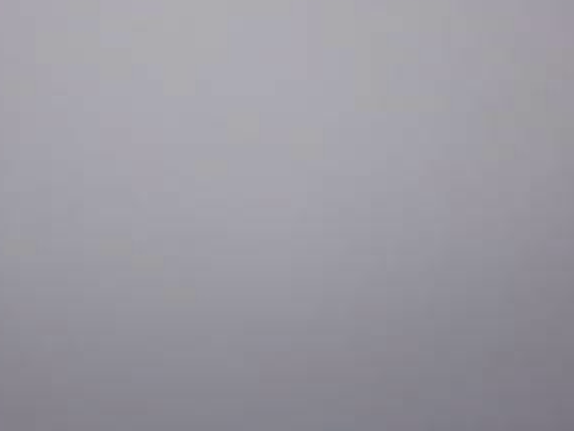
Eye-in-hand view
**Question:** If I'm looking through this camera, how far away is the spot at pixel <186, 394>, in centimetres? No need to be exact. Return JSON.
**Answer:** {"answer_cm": 102}

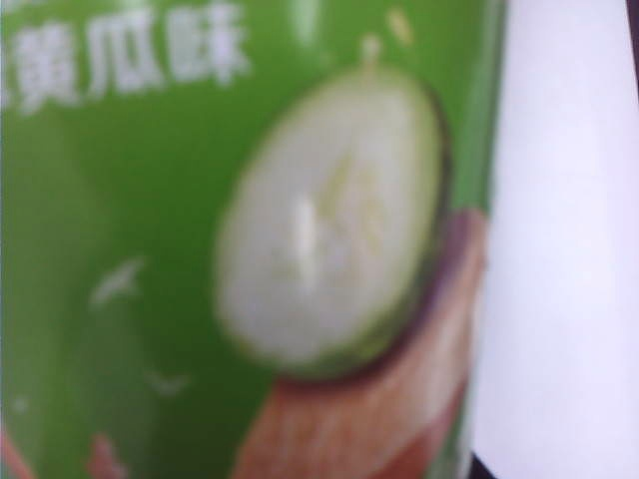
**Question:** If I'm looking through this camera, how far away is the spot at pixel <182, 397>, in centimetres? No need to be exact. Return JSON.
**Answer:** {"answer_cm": 7}

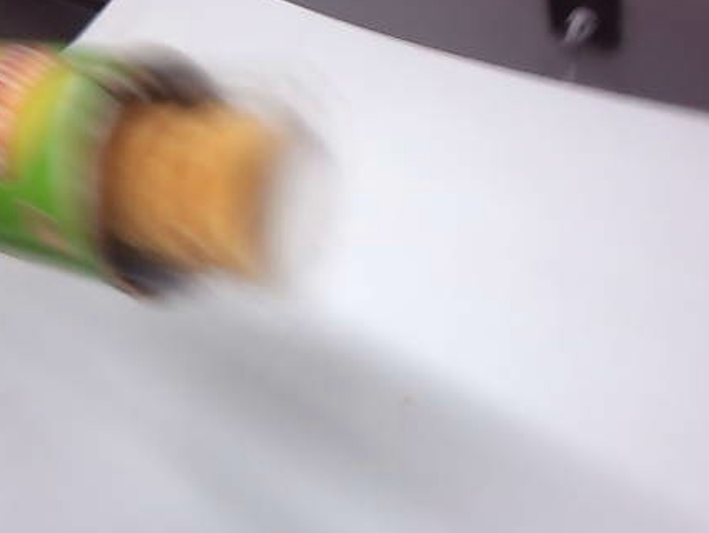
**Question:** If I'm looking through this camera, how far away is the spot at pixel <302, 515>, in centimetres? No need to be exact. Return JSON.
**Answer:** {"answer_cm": 37}

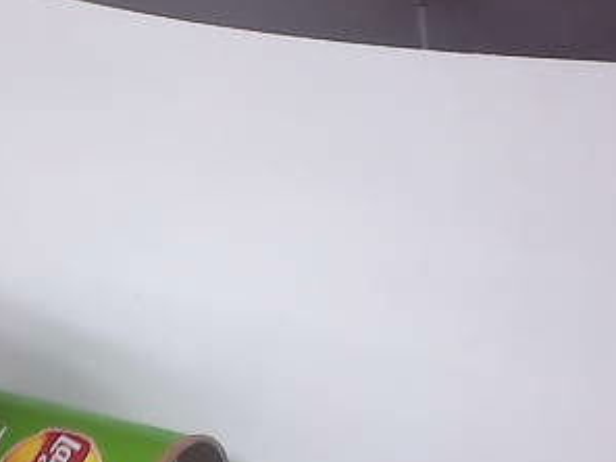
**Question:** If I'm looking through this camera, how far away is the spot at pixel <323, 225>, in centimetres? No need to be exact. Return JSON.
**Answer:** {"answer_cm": 42}

